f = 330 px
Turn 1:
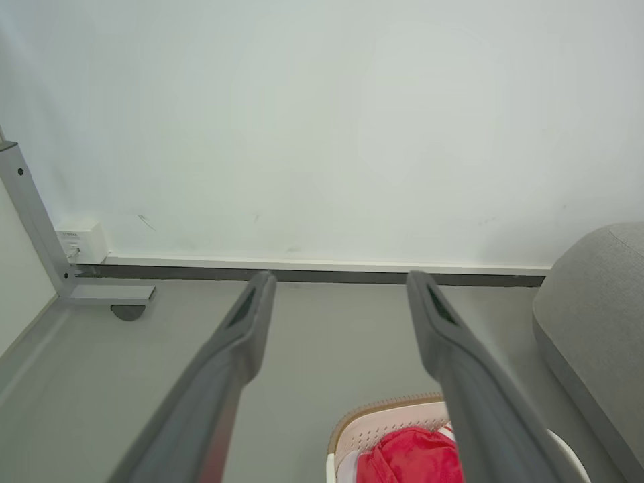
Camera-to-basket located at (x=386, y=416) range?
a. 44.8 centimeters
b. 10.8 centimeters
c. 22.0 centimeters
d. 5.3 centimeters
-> a.
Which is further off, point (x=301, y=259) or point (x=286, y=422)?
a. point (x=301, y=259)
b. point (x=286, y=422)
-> a.
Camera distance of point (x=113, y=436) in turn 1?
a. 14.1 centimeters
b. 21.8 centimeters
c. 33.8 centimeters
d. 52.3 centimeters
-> d.
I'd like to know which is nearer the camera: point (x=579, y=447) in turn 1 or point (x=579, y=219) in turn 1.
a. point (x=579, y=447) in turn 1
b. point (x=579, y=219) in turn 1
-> a.
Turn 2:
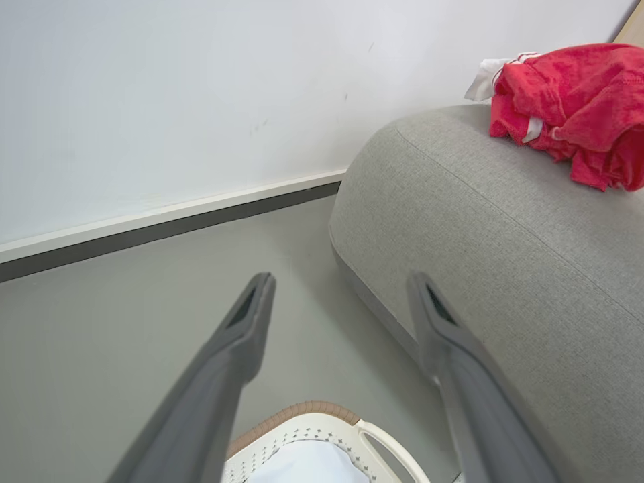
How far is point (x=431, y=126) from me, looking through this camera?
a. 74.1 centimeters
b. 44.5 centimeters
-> b.
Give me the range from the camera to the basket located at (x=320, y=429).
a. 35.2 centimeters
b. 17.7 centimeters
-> a.
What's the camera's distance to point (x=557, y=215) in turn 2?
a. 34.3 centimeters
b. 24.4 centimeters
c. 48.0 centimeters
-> a.
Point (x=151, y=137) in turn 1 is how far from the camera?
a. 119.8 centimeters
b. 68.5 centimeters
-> b.
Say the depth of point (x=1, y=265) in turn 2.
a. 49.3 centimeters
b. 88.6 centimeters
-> a.
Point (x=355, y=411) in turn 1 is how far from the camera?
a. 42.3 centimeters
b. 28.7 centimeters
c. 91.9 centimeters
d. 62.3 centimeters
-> a.
